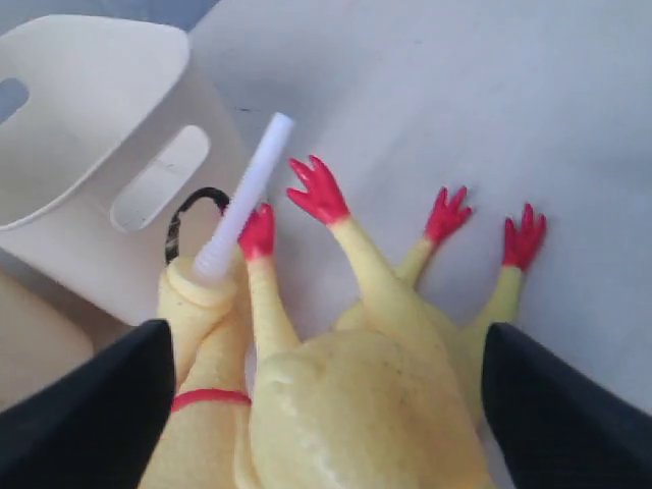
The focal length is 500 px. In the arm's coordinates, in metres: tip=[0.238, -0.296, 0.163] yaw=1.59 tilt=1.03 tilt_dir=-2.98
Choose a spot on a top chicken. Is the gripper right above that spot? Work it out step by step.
Top chicken: pixel (367, 367)
Spot straight below the gripper: (365, 415)
Error right in the picture ~ 0.001 m
Error up in the picture ~ 0.016 m
Picture right, in the arm's axes = (cos(yaw), sin(yaw)) = (cos(1.59), sin(1.59)) = (-0.019, 1.000)
Picture up, in the arm's axes = (-sin(yaw), cos(yaw)) = (-1.000, -0.019)
Move = error right * picture right + error up * picture up = 0.001 * (-0.019, 1.000) + 0.016 * (-1.000, -0.019) = (-0.016, 0.001) m
New position = tip + move = (0.238, -0.296) + (-0.016, 0.001) = (0.222, -0.295) m
Length of the move = sqrt((-0.016)**2 + 0.001**2) = 0.016 m
Lined up (within 0.02 m)? 0.016 < 0.02, so yes
